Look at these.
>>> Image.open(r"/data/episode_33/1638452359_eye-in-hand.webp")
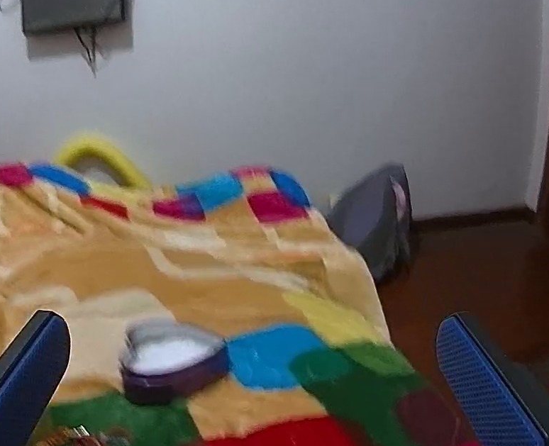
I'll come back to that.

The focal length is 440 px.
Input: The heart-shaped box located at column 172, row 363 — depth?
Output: Estimated at 0.37 m.
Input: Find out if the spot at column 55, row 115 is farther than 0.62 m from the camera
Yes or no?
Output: yes
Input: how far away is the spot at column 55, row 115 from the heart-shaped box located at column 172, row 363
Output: 1.41 m
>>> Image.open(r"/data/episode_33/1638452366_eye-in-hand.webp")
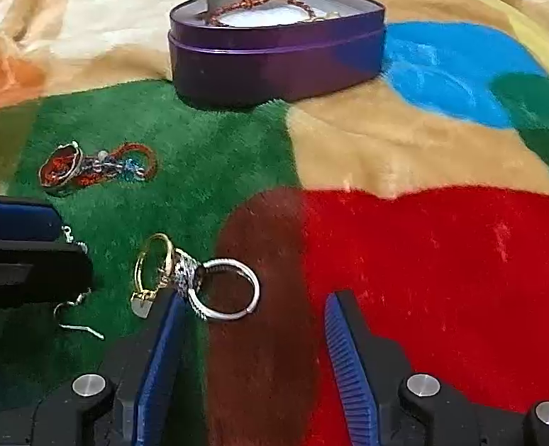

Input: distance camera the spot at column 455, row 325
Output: Roughly 0.11 m from the viewpoint.
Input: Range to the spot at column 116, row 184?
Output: Depth: 0.16 m.
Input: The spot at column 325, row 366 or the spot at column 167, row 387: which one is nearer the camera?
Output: The closer one is the spot at column 167, row 387.
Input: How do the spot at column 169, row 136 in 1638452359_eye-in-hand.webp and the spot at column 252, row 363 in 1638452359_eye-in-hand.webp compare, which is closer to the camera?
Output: The spot at column 252, row 363 in 1638452359_eye-in-hand.webp sits closer.
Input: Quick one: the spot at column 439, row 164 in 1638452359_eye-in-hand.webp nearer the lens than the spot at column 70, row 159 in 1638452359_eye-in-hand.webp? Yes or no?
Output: no
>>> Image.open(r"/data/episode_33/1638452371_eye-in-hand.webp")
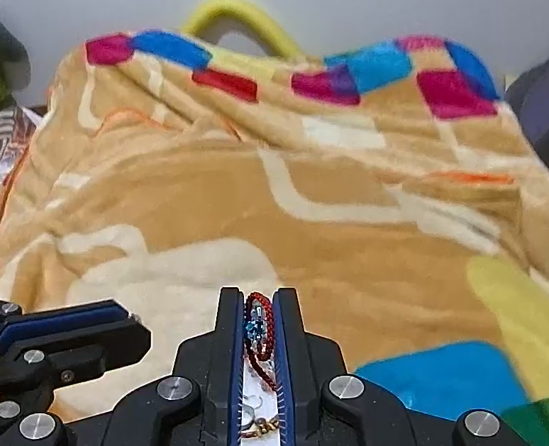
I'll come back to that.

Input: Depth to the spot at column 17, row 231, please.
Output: 0.40 m or so.
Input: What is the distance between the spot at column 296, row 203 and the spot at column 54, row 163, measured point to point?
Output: My estimate is 0.40 m.
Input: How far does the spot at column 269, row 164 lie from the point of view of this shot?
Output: Estimated at 0.39 m.
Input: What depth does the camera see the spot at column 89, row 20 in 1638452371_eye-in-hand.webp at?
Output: Estimated at 1.38 m.
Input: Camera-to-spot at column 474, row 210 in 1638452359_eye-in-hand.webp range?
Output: Maybe 1.98 m.
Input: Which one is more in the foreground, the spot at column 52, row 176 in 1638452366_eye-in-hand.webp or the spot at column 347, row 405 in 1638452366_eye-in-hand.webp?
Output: I'd say the spot at column 347, row 405 in 1638452366_eye-in-hand.webp.
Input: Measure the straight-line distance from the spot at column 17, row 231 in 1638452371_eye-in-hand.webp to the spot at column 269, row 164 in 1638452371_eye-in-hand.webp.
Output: 0.27 m
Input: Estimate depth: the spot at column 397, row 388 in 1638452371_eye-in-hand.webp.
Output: Close to 0.23 m.
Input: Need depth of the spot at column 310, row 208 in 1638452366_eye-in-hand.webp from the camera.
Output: That's 0.14 m.
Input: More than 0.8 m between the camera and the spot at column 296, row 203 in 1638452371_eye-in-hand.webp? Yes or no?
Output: no
